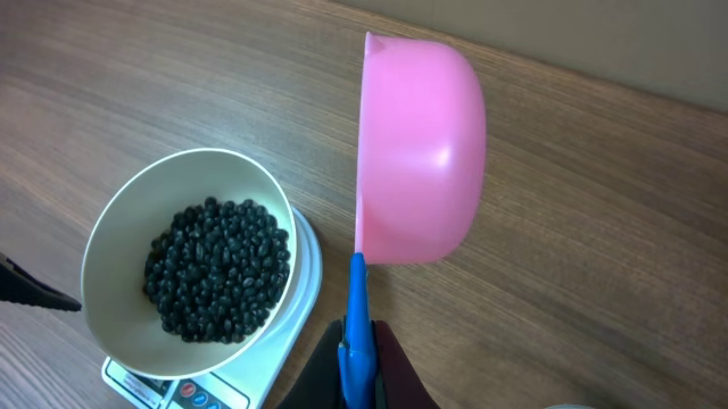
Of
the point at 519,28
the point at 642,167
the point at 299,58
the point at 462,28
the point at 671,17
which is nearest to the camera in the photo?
the point at 671,17

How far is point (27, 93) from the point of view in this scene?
0.49m

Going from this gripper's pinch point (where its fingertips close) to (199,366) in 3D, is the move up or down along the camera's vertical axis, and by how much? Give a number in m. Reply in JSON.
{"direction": "down", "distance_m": 0.078}

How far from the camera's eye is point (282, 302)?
250mm

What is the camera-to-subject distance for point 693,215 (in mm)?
312

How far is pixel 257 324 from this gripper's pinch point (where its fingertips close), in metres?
0.23

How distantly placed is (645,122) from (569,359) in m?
0.23

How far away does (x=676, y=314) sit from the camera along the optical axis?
29.1cm

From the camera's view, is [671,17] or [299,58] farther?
[299,58]

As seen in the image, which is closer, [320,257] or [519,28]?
[320,257]

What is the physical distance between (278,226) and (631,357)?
0.30 meters

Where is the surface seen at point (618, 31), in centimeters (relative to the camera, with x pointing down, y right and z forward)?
(-15.0, 22.4, 31.7)

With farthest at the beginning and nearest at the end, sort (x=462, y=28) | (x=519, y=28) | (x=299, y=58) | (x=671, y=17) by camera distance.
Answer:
(x=299, y=58) > (x=462, y=28) > (x=519, y=28) > (x=671, y=17)

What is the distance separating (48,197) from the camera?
428 millimetres

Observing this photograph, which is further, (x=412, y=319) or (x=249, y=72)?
(x=249, y=72)

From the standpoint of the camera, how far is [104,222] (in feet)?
0.94

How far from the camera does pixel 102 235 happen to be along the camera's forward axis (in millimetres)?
287

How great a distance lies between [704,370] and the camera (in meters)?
0.28

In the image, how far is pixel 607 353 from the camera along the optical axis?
0.29 m

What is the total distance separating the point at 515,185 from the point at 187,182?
11.65 inches

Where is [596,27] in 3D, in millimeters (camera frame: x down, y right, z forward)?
(-156, 210, 324)

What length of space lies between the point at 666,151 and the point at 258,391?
0.41 meters

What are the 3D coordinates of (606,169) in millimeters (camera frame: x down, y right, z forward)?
(-31, 226, 335)

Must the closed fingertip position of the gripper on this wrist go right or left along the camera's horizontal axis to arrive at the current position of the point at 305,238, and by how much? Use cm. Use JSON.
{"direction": "left", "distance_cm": 4.8}

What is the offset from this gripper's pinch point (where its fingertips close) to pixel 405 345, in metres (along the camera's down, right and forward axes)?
(0.087, 0.039, 0.221)

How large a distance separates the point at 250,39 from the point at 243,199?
238mm

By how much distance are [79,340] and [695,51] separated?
0.62 m
